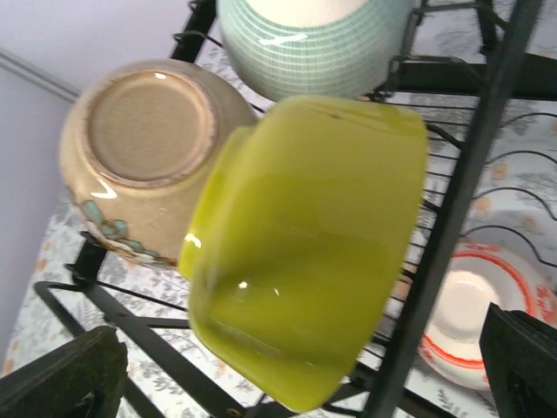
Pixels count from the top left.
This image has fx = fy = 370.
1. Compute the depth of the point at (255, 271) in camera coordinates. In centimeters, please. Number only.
9.8
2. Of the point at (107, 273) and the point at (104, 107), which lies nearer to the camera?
point at (104, 107)
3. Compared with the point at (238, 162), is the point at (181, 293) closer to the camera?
no
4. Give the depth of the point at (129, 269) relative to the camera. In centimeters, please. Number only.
62.3
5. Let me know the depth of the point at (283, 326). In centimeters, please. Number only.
9.5
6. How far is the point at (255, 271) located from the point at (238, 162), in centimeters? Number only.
3.2
